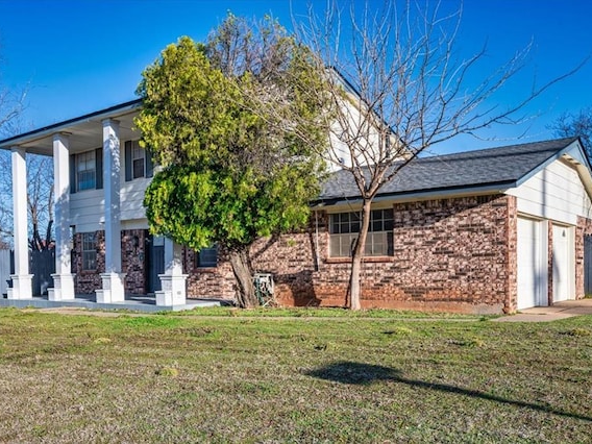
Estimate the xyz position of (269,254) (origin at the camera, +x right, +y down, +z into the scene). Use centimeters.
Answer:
(-72, 89, 1736)

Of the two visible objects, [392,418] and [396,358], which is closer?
[392,418]

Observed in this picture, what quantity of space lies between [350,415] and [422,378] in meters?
1.60

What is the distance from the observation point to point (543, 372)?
7.03 m

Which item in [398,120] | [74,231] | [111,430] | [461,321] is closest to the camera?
[111,430]

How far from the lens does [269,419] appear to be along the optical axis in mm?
5387

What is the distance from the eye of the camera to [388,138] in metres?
14.3

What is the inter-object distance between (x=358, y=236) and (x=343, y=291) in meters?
1.45

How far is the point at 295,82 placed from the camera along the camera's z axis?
590 inches

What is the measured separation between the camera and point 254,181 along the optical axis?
580 inches

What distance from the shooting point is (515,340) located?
9.24m

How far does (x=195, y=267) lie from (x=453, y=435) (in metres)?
14.9

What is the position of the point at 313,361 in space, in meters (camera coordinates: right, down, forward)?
(0.21, 1.74, 7.99)

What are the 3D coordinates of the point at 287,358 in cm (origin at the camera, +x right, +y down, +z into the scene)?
(-11, 175, 825)

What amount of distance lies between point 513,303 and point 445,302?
4.76 ft

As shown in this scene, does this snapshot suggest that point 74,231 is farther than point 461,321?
Yes

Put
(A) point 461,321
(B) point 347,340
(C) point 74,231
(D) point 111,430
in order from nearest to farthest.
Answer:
(D) point 111,430
(B) point 347,340
(A) point 461,321
(C) point 74,231

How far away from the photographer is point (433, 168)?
16.2 m

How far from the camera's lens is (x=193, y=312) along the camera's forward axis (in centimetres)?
1536

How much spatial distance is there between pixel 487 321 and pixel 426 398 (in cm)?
620

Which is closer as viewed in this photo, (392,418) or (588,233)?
(392,418)

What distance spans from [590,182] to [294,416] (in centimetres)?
1691

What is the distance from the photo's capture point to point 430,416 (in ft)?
17.6
